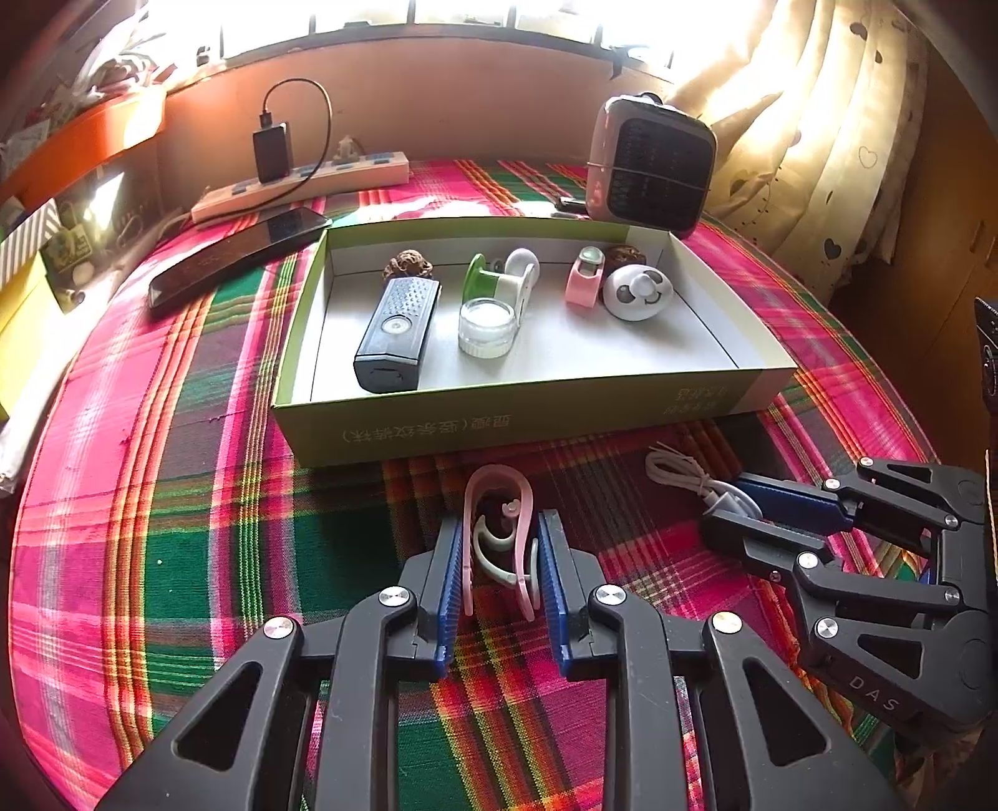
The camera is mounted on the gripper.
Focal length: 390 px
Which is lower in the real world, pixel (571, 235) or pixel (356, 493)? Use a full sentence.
Of pixel (571, 235) and pixel (356, 493), pixel (356, 493) is lower.

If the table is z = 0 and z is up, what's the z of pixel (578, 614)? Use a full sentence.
Relative to the table, the height of pixel (578, 614) is 1.8 inches.

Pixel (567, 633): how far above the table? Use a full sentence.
Measured up from the table, pixel (567, 633) is at 1.8 inches.

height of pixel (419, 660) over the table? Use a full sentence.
Relative to the table, the height of pixel (419, 660) is 1.7 inches.

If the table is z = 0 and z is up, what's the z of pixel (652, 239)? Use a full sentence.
Measured up from the table, pixel (652, 239) is at 1.2 inches.

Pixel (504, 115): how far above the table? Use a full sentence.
Pixel (504, 115) is 2.7 inches above the table.

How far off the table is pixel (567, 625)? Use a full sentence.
Pixel (567, 625) is 1.8 inches above the table.

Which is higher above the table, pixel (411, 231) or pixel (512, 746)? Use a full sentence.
The one that's higher is pixel (411, 231).

